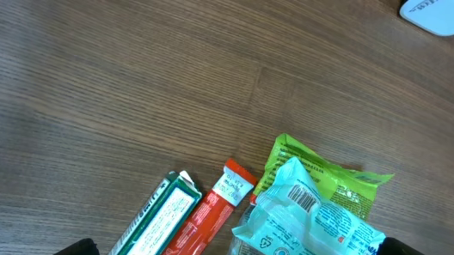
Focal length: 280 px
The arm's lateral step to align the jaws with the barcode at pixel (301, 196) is 0.051 metres right.
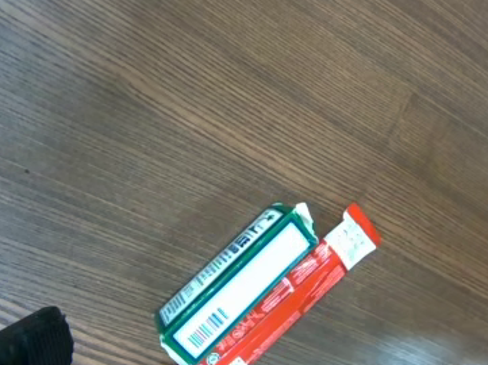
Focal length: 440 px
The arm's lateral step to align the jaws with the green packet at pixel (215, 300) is 0.037 metres left.
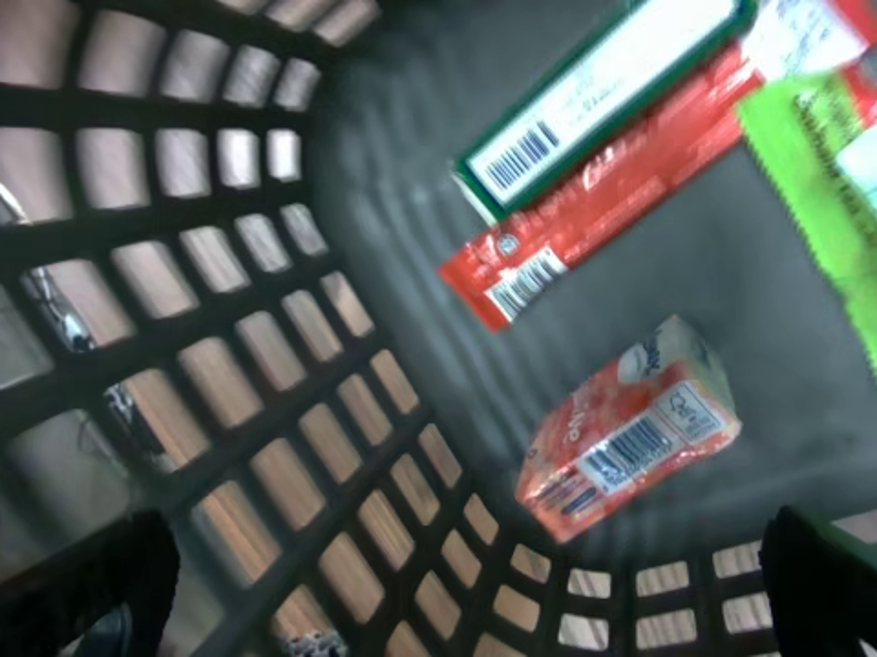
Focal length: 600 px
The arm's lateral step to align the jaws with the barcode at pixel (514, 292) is 0.017 metres right.
